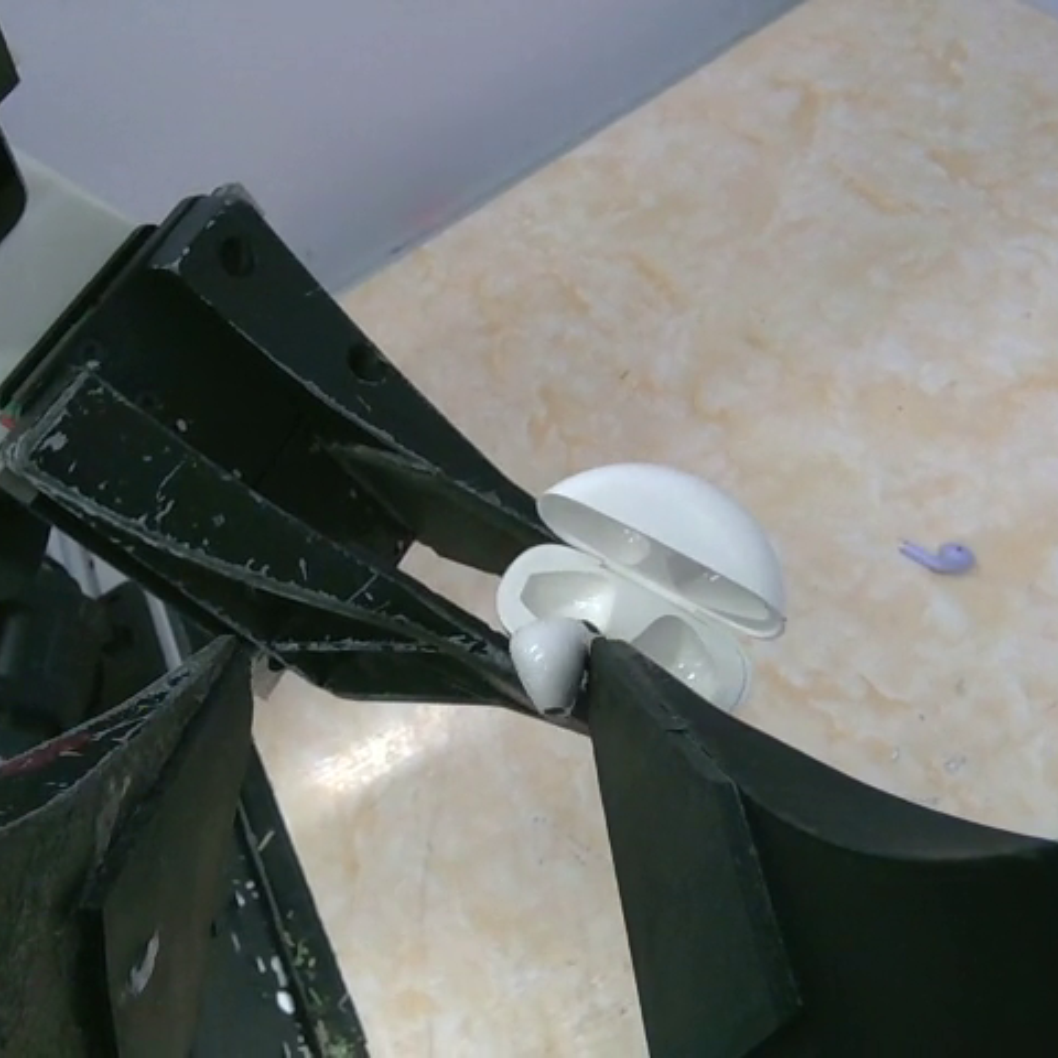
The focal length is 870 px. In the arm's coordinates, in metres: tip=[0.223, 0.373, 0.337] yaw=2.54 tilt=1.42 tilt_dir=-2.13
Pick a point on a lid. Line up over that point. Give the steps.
Lid: at (655, 523)
Going straight down, the gripper lands at: (628, 910)
Offset right in the picture ≈ 0.041 m
Offset up in the picture ≈ 0.016 m
Picture right, in the arm's axes = (cos(yaw), sin(yaw)) = (cos(2.54), sin(2.54)) = (-0.824, 0.566)
Picture up, in the arm's axes = (-sin(yaw), cos(yaw)) = (-0.566, -0.824)
Move = offset right · picture right + offset up · picture up = 0.041 · (-0.824, 0.566) + 0.016 · (-0.566, -0.824) = (-0.043, 0.010) m
Goal = tip + move = (0.223, 0.373) + (-0.043, 0.010) = (0.180, 0.383) m
Distance to move = √((-0.043)² + 0.010²) = 0.044 m
Lined up before the move (within 0.02 m)? 0.044 ≥ 0.02, so no
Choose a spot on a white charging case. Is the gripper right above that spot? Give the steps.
White charging case: at (664, 567)
Going straight down, the gripper lands at: (628, 910)
Offset right in the picture ≈ 0.042 m
Offset up in the picture ≈ 0.012 m
Picture right, in the arm's axes = (cos(yaw), sin(yaw)) = (cos(2.54), sin(2.54)) = (-0.824, 0.566)
Picture up, in the arm's axes = (-sin(yaw), cos(yaw)) = (-0.566, -0.824)
Move = offset right · picture right + offset up · picture up = 0.042 · (-0.824, 0.566) + 0.012 · (-0.566, -0.824) = (-0.041, 0.014) m
Goal = tip + move = (0.223, 0.373) + (-0.041, 0.014) = (0.182, 0.387) m
Distance to move = √((-0.041)² + 0.014²) = 0.043 m
Lined up (within 0.02 m)? 0.043 ≥ 0.02, so no
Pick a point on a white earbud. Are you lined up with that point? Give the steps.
White earbud: at (547, 649)
Going straight down, the gripper lands at: (628, 910)
Offset right in the picture ≈ 0.021 m (as if seen from straight overhead; perspective puts the point's pixel left of the landing spot)
Offset up in the picture ≈ 0.000 m
Picture right, in the arm's axes = (cos(yaw), sin(yaw)) = (cos(2.54), sin(2.54)) = (-0.824, 0.566)
Picture up, in the arm's axes = (-sin(yaw), cos(yaw)) = (-0.566, -0.824)
Move = offset right · picture right + offset up · picture up = 0.021 · (-0.824, 0.566) + 0.000 · (-0.566, -0.824) = (-0.017, 0.012) m
Goal = tip + move = (0.223, 0.373) + (-0.017, 0.012) = (0.206, 0.385) m
Distance to move = √((-0.017)² + 0.012²) = 0.021 m
Lined up (within 0.02 m)? 0.021 ≥ 0.02, so no
